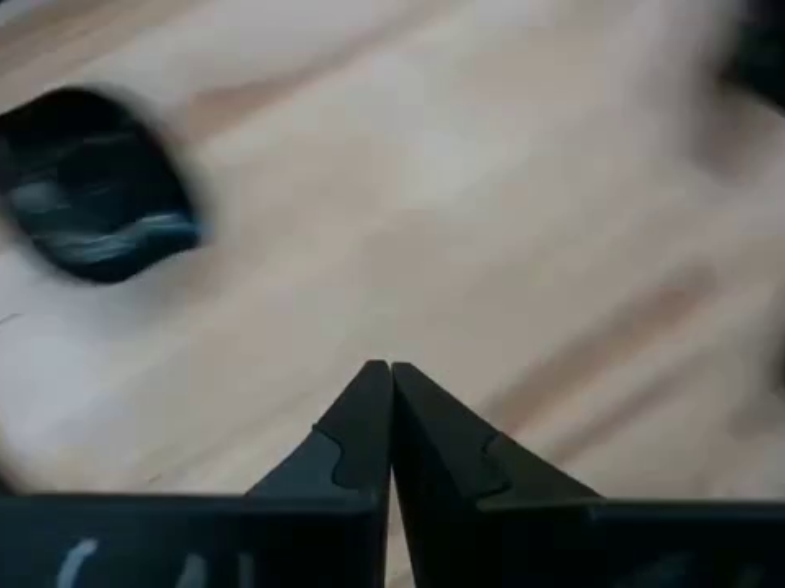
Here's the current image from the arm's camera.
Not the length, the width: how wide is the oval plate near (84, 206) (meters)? Probably around 0.077m.
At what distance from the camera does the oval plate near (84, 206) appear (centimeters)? Roughly 24.1cm.
